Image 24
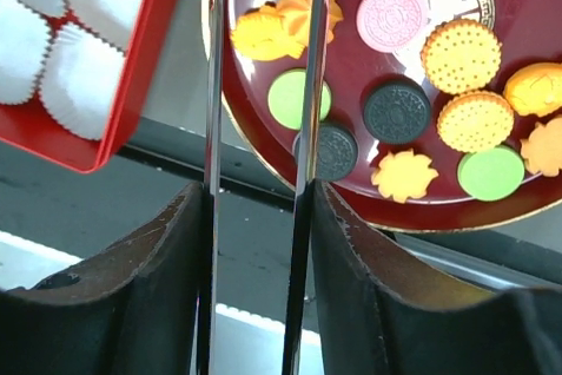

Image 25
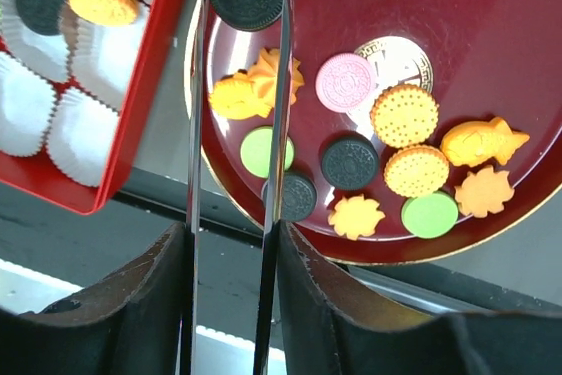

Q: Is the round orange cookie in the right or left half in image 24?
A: right
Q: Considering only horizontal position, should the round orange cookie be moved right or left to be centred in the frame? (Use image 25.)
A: left
